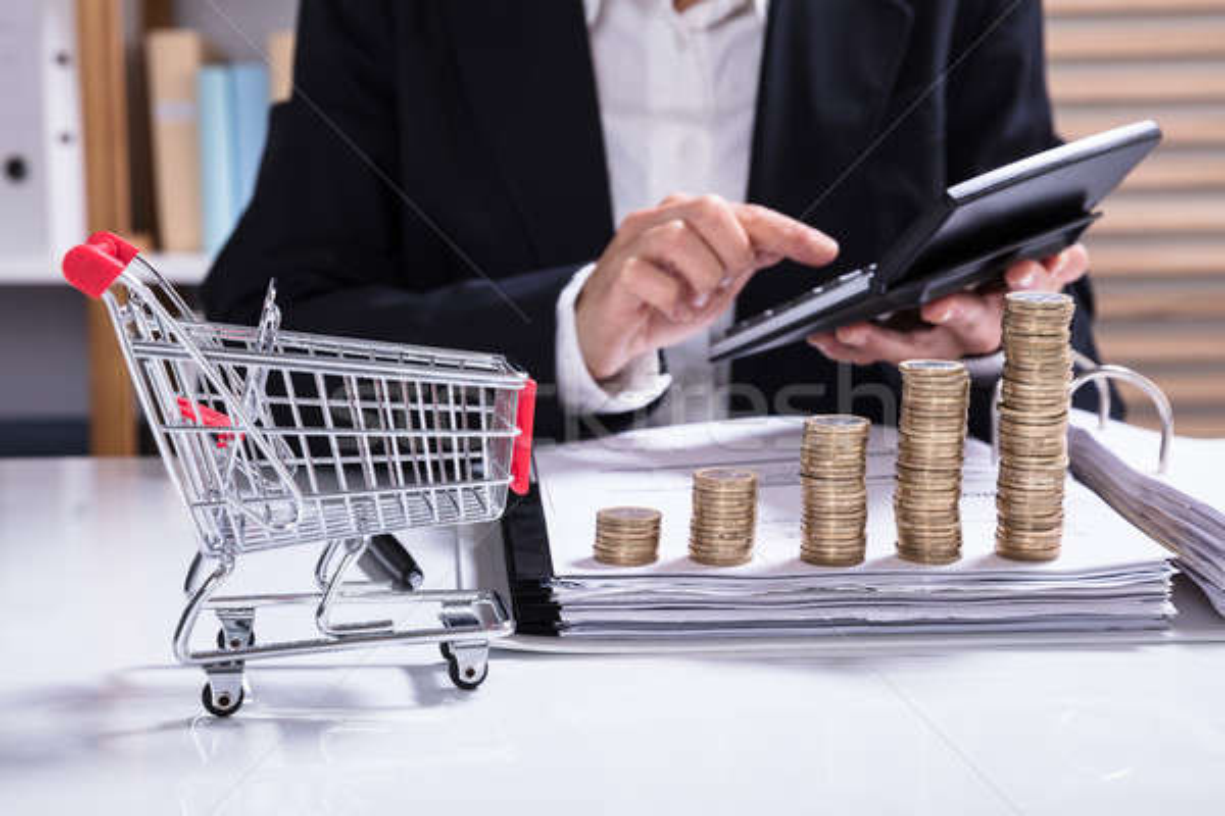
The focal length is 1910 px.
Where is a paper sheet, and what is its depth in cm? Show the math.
Location: (782, 508)
Edge pixels: (544, 484), (1162, 551)
Apparent span = sqrt((1162 - 544)^2 + (551 - 484)^2) = 622 px
Physical span: about 22.2 cm
Distance from the camera = focal length * physical span / apparent span = 1910 * 22.2 / 622 = 68.2 cm
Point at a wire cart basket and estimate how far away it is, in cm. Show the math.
Location: (313, 466)
Edge pixels: (64, 266), (513, 625)
Apparent span = sqrt((513 - 64)^2 + (625 - 266)^2) = 575 px
Physical span: about 17.4 cm
Distance from the camera = focal length * physical span / apparent span = 1910 * 17.4 / 575 = 57.8 cm
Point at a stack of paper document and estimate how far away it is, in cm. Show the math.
Location: (801, 588)
Edge pixels: (550, 527), (1168, 582)
Apparent span = sqrt((1168 - 550)^2 + (582 - 527)^2) = 620 px
Physical span: about 19.8 cm
Distance from the camera = focal length * physical span / apparent span = 1910 * 19.8 / 620 = 61.0 cm
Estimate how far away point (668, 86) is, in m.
0.97
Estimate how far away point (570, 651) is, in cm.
60.4
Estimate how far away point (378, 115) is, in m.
1.00
